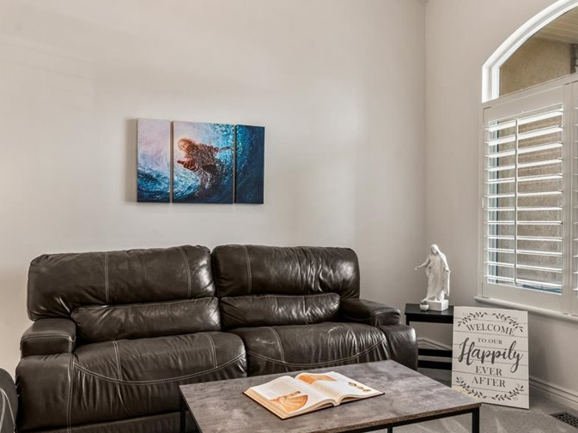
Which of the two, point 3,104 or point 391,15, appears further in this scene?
point 391,15

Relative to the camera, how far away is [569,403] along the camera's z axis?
3.11 meters

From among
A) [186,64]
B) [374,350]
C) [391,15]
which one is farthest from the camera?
[391,15]

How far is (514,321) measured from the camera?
3.26 meters

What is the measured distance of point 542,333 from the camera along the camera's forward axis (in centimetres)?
336

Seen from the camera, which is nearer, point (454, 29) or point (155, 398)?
point (155, 398)

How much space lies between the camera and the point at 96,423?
7.94 feet

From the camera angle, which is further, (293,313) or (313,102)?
(313,102)

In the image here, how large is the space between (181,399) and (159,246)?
1803 mm

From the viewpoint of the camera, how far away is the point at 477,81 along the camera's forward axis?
3.97 m

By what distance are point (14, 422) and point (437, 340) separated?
10.8 ft

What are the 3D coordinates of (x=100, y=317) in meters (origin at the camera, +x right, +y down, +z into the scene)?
(-1.10, 0.59, 2.92)

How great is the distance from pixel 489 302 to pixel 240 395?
97.7 inches

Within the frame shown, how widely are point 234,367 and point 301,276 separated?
1.00 meters

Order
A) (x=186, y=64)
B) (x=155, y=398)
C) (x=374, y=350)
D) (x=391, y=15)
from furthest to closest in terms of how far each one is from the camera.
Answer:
(x=391, y=15)
(x=186, y=64)
(x=374, y=350)
(x=155, y=398)

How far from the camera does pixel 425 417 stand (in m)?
1.79

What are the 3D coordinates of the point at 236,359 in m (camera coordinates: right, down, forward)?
(-0.29, 0.78, 2.73)

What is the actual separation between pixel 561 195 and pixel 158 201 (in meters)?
2.70

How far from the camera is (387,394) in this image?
1988 mm

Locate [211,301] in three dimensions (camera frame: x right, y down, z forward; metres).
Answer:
(-0.50, 0.55, 3.23)

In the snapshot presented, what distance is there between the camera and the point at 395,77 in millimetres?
4481

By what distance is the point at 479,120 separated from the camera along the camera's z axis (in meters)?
3.94

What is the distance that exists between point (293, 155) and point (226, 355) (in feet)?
6.21
